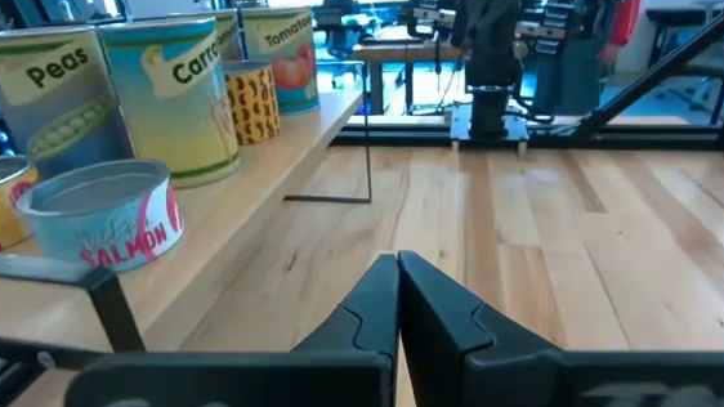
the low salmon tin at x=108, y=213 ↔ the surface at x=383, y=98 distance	2011 mm
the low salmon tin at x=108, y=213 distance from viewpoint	174 mm
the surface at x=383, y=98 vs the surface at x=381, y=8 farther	the surface at x=381, y=8
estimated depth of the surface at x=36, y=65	239 mm
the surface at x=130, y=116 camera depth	249 mm
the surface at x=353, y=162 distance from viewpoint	676 mm
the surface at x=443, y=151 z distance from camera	702 mm
